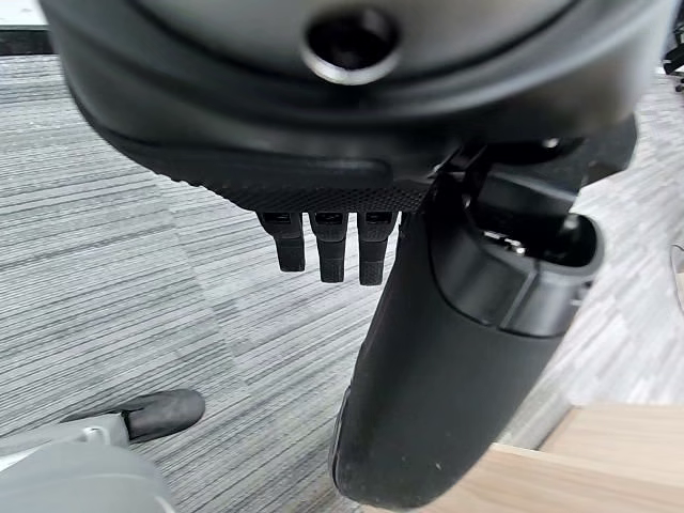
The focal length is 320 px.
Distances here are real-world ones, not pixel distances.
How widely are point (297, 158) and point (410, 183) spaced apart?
0.025 m

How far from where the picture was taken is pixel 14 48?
0.495 m

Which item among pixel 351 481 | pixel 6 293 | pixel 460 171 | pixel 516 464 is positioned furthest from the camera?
pixel 6 293

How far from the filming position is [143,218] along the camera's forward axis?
531 mm

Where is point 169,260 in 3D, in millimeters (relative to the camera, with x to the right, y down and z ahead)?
(-314, -11, 536)

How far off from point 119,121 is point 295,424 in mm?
609

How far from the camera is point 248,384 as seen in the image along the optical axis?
55.2cm

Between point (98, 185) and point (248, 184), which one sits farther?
point (98, 185)

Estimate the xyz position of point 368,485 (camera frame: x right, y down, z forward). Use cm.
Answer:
(0.2, 5.8, 8.6)

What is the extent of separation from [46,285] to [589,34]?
0.632 m

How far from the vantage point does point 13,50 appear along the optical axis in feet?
1.619

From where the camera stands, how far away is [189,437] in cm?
49.7

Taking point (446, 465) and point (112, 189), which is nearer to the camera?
point (446, 465)

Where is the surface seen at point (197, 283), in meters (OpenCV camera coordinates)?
(-0.274, 0.029, 0.549)

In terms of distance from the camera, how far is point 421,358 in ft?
0.220

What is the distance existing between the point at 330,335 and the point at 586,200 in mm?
1332

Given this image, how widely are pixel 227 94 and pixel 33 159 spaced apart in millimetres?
654

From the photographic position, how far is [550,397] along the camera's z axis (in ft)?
3.126

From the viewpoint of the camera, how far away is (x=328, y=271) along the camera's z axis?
184mm

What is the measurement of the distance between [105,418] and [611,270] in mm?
1659

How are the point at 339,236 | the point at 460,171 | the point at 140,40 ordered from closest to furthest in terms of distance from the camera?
1. the point at 140,40
2. the point at 460,171
3. the point at 339,236

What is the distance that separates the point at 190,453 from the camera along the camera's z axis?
1.619 feet
